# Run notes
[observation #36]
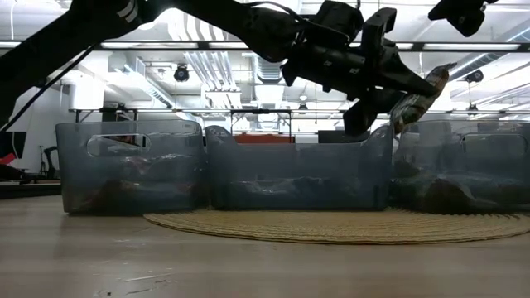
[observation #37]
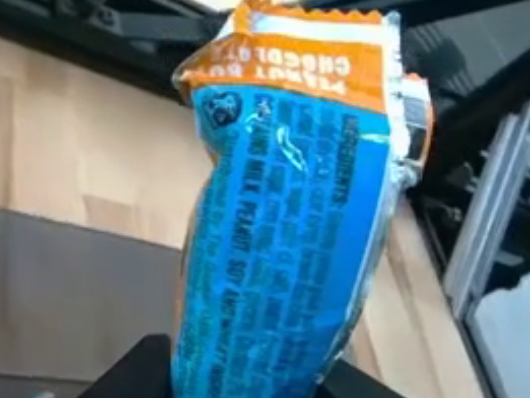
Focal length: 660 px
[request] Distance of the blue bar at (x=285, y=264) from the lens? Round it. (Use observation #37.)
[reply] Approximately 8 cm.
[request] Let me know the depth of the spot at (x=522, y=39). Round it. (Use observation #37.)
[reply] Its depth is about 46 cm.
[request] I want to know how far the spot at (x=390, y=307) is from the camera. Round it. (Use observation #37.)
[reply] 41 cm from the camera.
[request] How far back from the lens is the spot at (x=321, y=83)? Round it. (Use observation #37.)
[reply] Roughly 8 cm from the viewpoint.
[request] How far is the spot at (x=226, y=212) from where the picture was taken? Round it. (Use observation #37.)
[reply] The spot at (x=226, y=212) sits about 8 cm away.
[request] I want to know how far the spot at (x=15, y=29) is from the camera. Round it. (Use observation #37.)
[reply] Depth: 31 cm.
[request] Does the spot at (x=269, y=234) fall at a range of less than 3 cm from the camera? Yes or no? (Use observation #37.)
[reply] No
